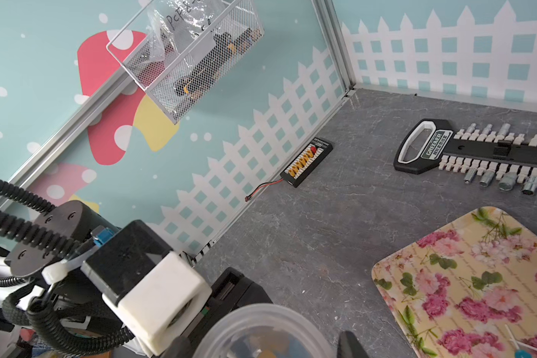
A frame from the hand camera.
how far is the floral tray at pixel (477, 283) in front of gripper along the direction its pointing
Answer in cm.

21.6 cm

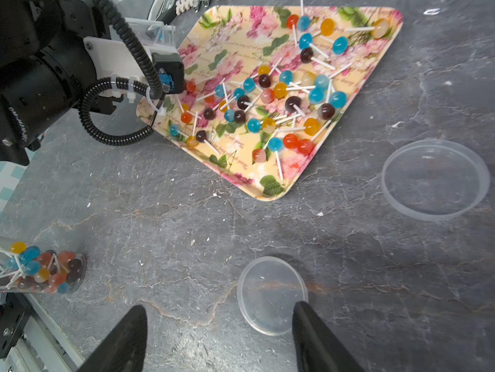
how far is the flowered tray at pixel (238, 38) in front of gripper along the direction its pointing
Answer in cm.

32.3 cm

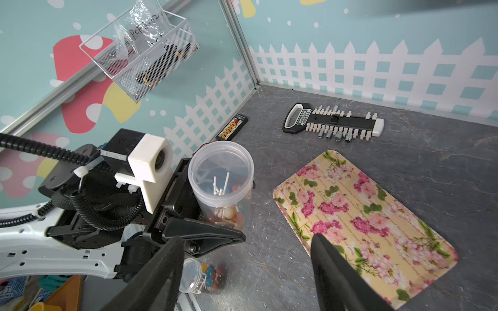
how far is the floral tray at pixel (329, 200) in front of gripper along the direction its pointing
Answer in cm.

27.7 cm

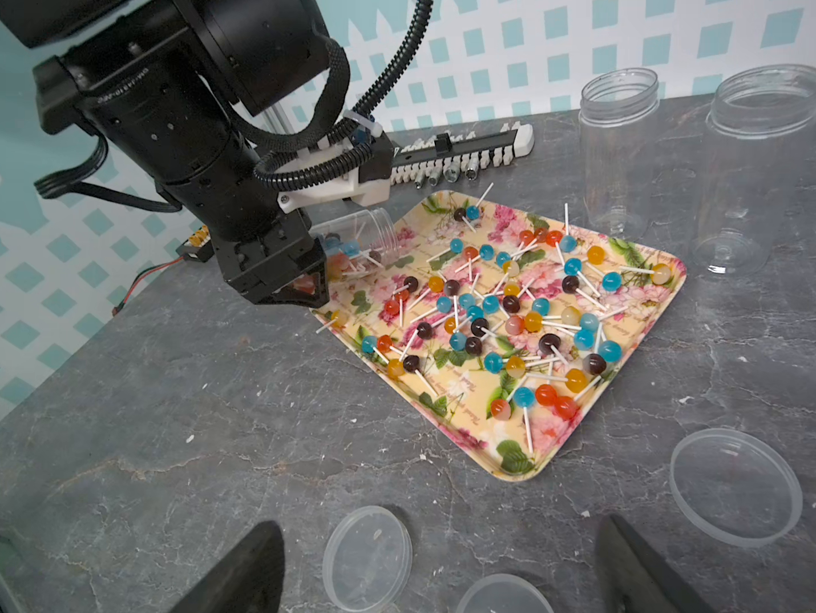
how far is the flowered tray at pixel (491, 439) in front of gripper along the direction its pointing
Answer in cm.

14.5 cm

